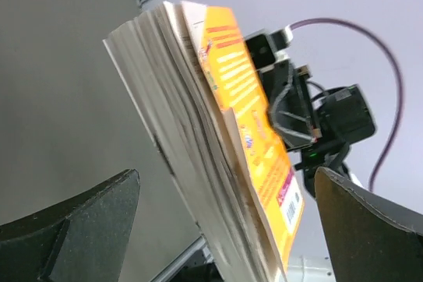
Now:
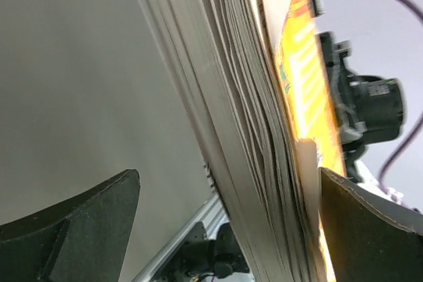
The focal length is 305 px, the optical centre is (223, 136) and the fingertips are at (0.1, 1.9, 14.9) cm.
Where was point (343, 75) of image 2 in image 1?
[301, 92]
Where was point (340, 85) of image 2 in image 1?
[295, 99]
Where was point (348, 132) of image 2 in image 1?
[291, 134]
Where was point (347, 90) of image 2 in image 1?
[303, 104]
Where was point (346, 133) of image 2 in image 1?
[288, 134]
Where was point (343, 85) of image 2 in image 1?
[301, 99]
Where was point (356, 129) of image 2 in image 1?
[308, 134]
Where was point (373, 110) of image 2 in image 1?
[341, 112]
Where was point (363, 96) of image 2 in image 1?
[329, 103]
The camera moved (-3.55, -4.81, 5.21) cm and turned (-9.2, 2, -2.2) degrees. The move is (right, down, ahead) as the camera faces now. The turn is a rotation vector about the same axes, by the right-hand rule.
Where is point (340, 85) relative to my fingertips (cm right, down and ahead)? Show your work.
Same point in image 1: (295, 99)
Lens distortion: small
Corrected for the turn = (295, 99) rotated by (9.2, -2, 2.2) degrees = (288, 51)
Parallax in x = 288 - 340 = -52 px
Pixels from centre = 288 - 223 = 65 px
Depth = (focal length * move right - pixels from centre * move ahead) / parallax = (305 * (-3.55) - 65 * 5.21) / (-52) = (-1082.75 - 338.65) / (-52) = -1421.4 / (-52) = 27.3 cm
Right of the camera = (x - centre x) * depth / focal length = (340 - 223) * 27.3 / 305 = 10.5 cm
Down from the camera = (y - centre y) * depth / focal length = (85 - 136) * 27.3 / 305 = -4.6 cm
From the fingertips = (right, down, depth) - fingertips = (10.5, -4.6, 27.3) - (0.1, 1.9, 14.9) = (10.4, -6.5, 12.4) cm
Between the fingers? no
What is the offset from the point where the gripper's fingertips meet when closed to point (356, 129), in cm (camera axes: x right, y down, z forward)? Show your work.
Same point in image 1: (308, 134)
Lens distortion: small
Corrected for the turn = (308, 134) rotated by (9.2, -2, 2.2) degrees = (299, 88)
Parallax in x = 299 - 356 = -57 px
Pixels from centre = 299 - 223 = 76 px
Depth = (focal length * move right - pixels from centre * move ahead) / parallax = (305 * (-3.55) - 76 * 5.21) / (-57) = (-1082.75 - 395.96) / (-57) = -1478.71 / (-57) = 25.9 cm
Right of the camera = (x - centre x) * depth / focal length = (356 - 223) * 25.9 / 305 = 11.3 cm
Down from the camera = (y - centre y) * depth / focal length = (129 - 136) * 25.9 / 305 = -0.6 cm
From the fingertips = (right, down, depth) - fingertips = (11.3, -0.6, 25.9) - (0.1, 1.9, 14.9) = (11.2, -2.5, 11.0) cm
Between the fingers? no
